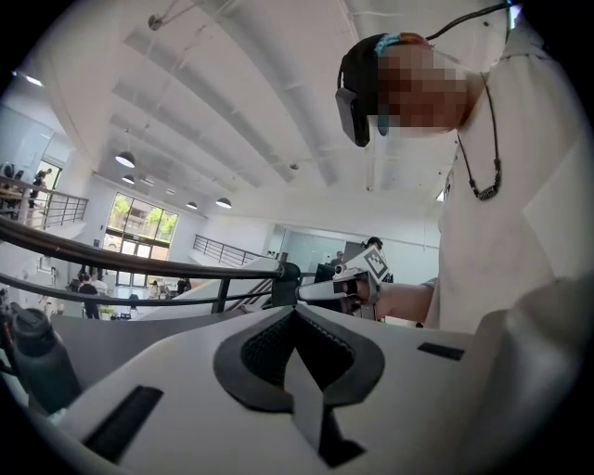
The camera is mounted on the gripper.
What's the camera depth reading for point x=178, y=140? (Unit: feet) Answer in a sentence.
Point x=178, y=140 appears at a camera distance of 8.4 ft.
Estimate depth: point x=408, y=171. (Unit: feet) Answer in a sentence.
The camera is separated from point x=408, y=171 by 6.7 ft.
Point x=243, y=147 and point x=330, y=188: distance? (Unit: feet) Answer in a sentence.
A straight line from point x=243, y=147 to point x=330, y=188 would be 8.0 ft long.
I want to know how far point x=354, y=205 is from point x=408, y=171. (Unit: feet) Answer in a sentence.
The actual distance between point x=354, y=205 and point x=408, y=171 is close to 4.7 ft.
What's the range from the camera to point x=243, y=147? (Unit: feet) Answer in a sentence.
From the viewpoint of this photo, point x=243, y=147 is 9.5 ft away.
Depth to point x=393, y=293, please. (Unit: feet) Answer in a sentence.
Relative to the camera, point x=393, y=293 sits at a depth of 0.7 ft.
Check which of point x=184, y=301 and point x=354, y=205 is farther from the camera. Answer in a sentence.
In terms of distance to the camera, between point x=184, y=301 and point x=354, y=205 the larger belongs to point x=354, y=205.
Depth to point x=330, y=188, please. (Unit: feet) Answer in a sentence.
The scene depth at point x=330, y=188 is 11.8 ft.
